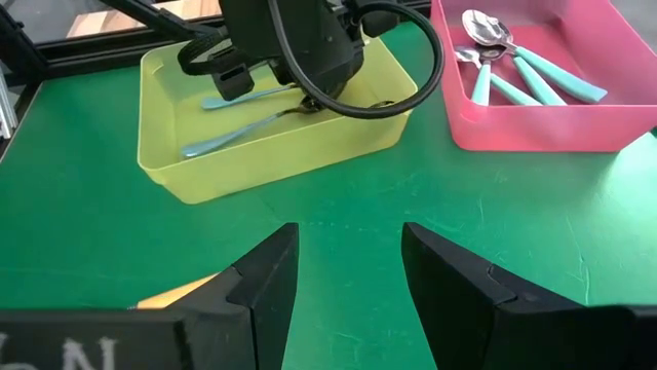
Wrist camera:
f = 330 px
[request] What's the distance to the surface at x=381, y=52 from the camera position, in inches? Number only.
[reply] 13.6
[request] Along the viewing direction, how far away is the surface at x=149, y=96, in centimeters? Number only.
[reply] 33.9
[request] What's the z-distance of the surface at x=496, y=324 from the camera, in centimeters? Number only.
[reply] 6.1
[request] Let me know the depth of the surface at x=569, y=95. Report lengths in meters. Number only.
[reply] 0.377
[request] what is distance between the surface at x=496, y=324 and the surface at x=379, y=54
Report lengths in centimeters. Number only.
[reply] 33.3
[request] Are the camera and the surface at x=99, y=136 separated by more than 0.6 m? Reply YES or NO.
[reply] NO
